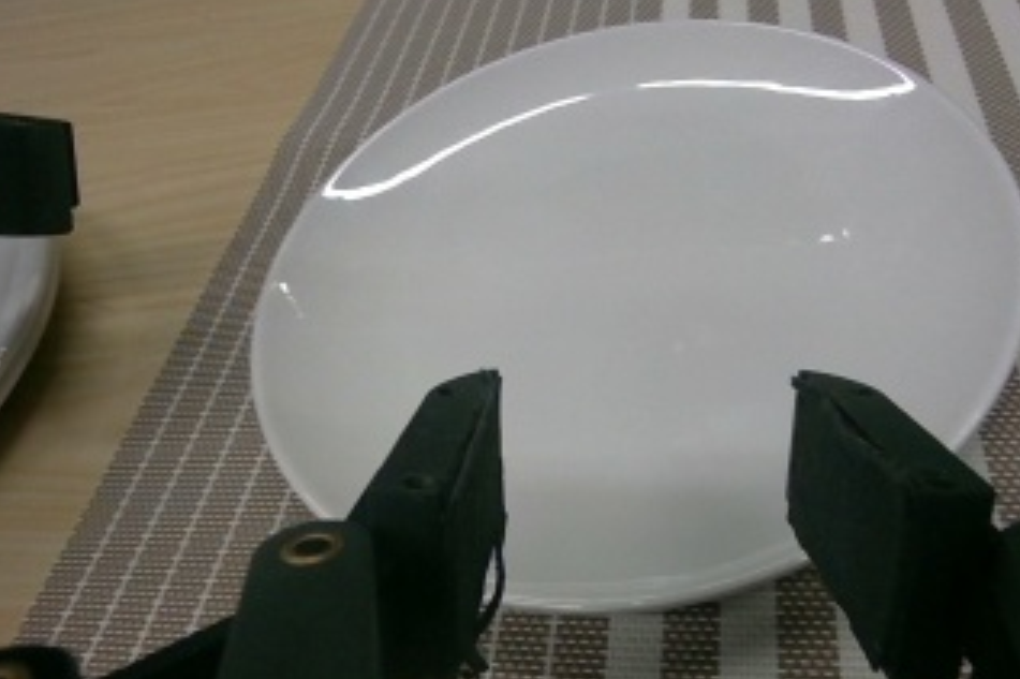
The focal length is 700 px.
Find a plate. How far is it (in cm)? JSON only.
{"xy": [690, 207], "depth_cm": 21.2}
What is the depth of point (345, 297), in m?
0.215
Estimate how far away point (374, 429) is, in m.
0.185
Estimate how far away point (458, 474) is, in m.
0.074
